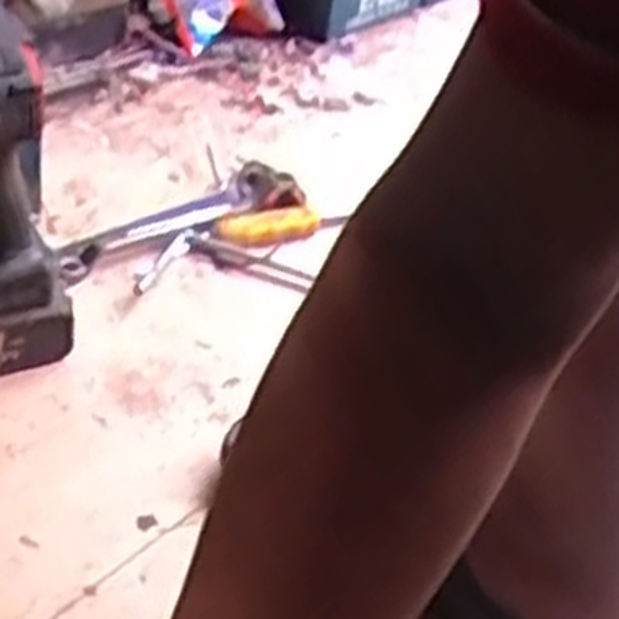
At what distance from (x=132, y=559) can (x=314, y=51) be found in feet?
2.29

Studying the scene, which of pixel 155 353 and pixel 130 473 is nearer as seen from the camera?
pixel 130 473

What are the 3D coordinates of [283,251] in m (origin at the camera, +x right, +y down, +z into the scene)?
(-0.022, -0.049, 1.043)

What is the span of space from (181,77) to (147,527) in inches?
23.46

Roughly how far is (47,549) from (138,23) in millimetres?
670

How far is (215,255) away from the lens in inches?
40.93

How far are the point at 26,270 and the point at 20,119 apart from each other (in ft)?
0.40

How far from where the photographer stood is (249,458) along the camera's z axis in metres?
0.42

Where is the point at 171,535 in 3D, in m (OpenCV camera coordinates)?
(-0.091, 0.148, 0.817)

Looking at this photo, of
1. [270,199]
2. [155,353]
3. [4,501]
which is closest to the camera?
[4,501]

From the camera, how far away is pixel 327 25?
1355mm

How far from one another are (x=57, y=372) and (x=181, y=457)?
0.12 meters

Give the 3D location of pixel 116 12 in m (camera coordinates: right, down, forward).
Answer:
(-0.199, -0.307, 1.260)

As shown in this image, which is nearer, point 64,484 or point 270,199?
point 64,484

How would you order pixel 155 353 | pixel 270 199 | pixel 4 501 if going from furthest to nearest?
pixel 270 199 > pixel 155 353 > pixel 4 501

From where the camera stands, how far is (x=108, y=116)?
3.940 feet

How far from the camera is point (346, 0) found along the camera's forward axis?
1.36 meters

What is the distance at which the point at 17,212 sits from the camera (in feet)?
2.82

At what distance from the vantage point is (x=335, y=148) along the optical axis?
3.972 ft

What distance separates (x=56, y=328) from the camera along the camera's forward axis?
0.90m

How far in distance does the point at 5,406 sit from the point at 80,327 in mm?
91

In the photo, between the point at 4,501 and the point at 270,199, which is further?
the point at 270,199

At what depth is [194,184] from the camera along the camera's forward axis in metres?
1.13
